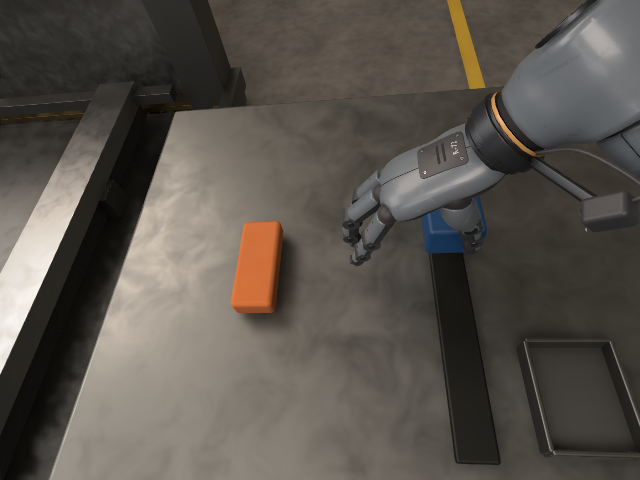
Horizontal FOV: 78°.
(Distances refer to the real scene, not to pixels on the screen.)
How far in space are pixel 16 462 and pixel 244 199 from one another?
1.14 metres

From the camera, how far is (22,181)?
1739 millimetres

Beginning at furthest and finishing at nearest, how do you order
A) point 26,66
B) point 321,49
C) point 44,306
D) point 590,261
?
1. point 321,49
2. point 26,66
3. point 44,306
4. point 590,261

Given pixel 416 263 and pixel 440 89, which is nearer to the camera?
pixel 416 263

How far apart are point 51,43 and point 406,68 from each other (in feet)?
5.24

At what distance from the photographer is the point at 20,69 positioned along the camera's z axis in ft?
5.83

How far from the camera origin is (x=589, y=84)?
23.2cm

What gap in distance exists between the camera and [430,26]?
215.9cm

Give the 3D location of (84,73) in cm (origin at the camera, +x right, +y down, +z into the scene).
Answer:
(-105.9, -74.9, 178.2)

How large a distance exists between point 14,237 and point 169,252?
143.5 cm

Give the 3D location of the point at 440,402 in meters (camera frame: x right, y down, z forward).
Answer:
(0.122, 0.164, 0.400)

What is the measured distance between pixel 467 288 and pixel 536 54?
265mm

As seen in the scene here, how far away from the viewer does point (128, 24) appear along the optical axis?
5.198ft

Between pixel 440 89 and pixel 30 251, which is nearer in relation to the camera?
pixel 30 251

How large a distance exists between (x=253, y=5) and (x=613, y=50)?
273.8 cm

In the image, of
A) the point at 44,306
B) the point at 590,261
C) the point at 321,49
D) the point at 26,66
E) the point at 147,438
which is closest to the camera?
the point at 147,438

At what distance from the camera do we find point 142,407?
1.421 ft

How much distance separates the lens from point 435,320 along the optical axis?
1.463 ft

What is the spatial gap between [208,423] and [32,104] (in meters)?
1.92

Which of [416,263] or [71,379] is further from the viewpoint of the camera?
[71,379]

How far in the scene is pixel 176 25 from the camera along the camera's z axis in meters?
1.53

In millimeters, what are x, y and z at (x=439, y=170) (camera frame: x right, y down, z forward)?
(96, -56, 319)

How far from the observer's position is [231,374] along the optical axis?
1.446 ft
